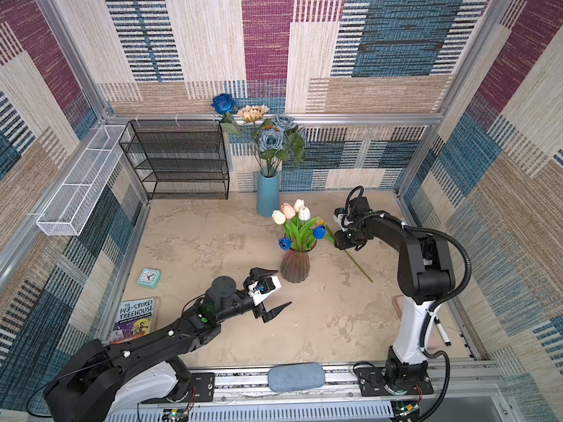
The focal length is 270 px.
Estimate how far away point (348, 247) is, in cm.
92.8
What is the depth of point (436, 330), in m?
0.850
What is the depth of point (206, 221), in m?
1.141
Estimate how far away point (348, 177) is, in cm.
124.0
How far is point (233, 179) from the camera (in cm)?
122.1
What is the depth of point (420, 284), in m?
0.552
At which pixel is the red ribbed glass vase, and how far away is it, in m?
(295, 266), 0.986 m
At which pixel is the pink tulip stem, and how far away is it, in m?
(289, 210), 0.771 m
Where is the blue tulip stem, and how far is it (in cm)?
(285, 243), 71.4 cm
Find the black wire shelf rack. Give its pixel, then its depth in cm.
(174, 159), 113.0 cm
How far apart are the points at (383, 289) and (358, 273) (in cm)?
9.9
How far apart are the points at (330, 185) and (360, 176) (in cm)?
13.8
